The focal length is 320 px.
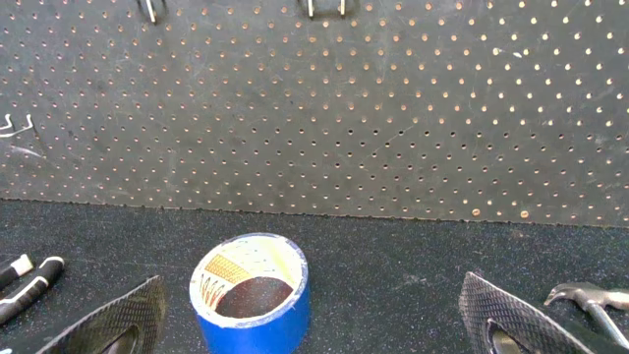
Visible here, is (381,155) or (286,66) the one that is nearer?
(286,66)

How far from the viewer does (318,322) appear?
0.260 meters

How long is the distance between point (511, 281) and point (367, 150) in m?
0.181

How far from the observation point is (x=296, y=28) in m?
0.300

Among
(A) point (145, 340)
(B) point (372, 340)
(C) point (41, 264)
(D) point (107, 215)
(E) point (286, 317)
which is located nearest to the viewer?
(A) point (145, 340)

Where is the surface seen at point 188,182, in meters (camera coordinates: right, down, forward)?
(-0.150, 0.003, 0.387)

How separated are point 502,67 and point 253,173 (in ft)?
0.892

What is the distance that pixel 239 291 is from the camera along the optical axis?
285mm

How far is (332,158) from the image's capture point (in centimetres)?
35.0

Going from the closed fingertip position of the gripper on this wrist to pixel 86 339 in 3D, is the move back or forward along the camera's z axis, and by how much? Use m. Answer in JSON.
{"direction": "back", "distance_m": 0.035}

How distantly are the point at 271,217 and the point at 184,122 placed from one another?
0.145m

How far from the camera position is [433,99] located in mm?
311

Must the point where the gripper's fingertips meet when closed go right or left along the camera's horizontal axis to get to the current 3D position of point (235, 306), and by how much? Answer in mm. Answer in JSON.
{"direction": "left", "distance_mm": 67}

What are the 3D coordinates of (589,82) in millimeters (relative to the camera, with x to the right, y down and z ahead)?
(250, -89, 288)

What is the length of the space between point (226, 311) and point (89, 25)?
0.312 metres

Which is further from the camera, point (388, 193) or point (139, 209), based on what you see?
point (139, 209)

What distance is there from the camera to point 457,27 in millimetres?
284

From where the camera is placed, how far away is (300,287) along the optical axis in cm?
22.7

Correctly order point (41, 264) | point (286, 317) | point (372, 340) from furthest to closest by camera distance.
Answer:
1. point (41, 264)
2. point (372, 340)
3. point (286, 317)

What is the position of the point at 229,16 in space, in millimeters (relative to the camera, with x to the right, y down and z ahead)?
(-79, -155, 302)

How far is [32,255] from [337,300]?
326 millimetres

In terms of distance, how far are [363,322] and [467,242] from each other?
0.150 meters

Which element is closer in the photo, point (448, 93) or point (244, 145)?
point (448, 93)

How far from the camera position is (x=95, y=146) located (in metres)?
0.381

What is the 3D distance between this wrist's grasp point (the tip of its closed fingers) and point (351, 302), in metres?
0.194

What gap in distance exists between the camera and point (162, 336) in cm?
25.3

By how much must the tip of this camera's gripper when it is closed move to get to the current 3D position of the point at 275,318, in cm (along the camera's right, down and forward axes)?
(-2.4, 5.8, 10.7)
